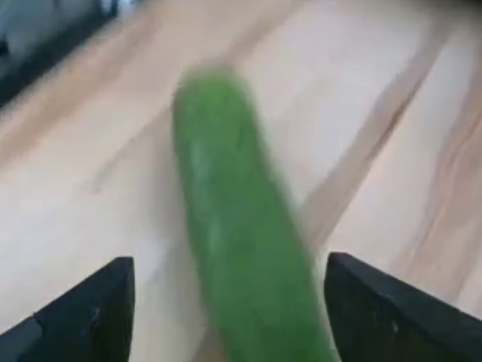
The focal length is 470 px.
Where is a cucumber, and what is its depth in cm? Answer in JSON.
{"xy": [241, 259], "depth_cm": 13.4}
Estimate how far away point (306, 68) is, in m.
0.230
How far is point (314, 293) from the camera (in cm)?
13.4
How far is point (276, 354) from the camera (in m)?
0.120
